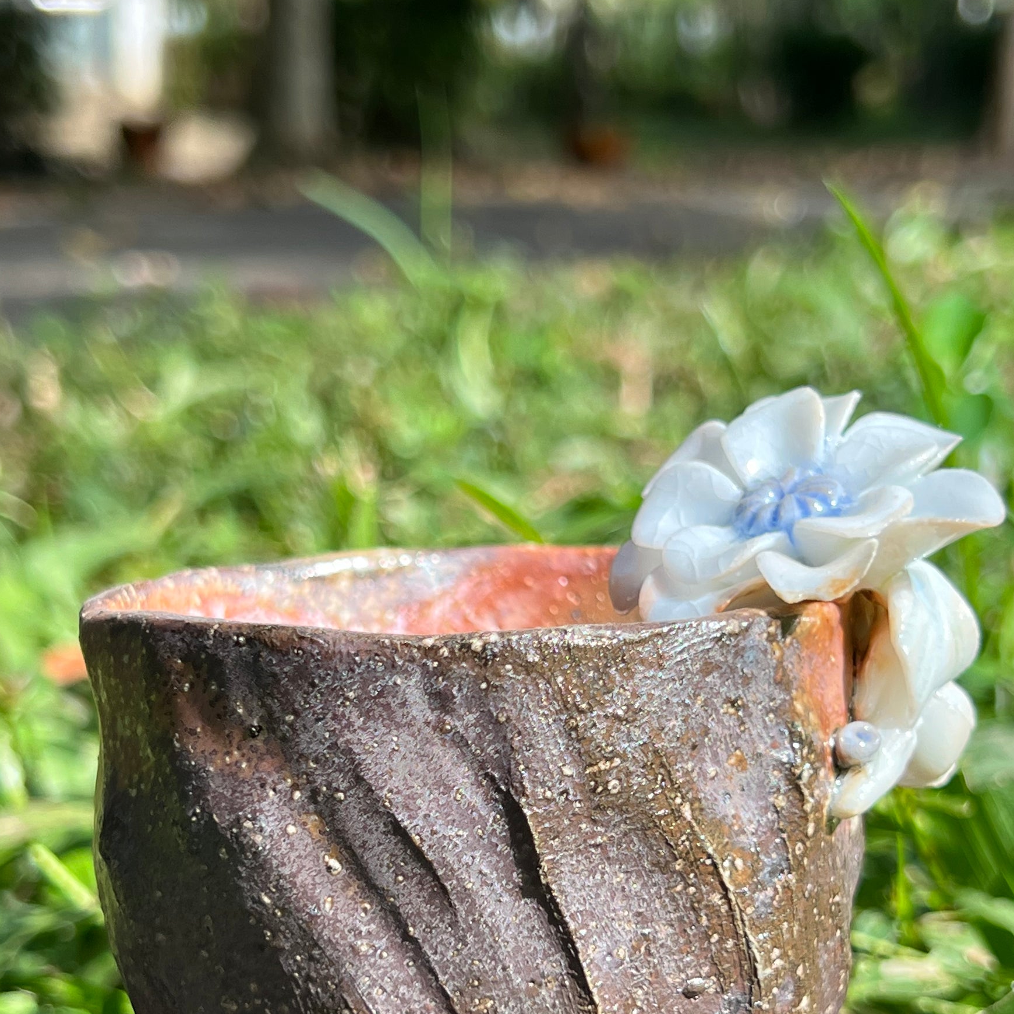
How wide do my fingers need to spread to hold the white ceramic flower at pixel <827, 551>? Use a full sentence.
The white ceramic flower at pixel <827, 551> is approximately 1.5 inches in width.

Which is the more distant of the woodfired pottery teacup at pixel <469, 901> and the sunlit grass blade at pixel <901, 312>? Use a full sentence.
Of the woodfired pottery teacup at pixel <469, 901> and the sunlit grass blade at pixel <901, 312>, the one with the larger depth is the sunlit grass blade.

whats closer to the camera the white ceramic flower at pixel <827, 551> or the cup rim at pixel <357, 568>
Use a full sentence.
Looking at the white ceramic flower at pixel <827, 551> and the cup rim at pixel <357, 568>, the camera sits closer to the white ceramic flower.

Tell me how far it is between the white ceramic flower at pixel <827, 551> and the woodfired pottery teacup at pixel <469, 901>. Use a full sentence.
The vector from the white ceramic flower at pixel <827, 551> to the woodfired pottery teacup at pixel <469, 901> has a length of 2.1 inches.

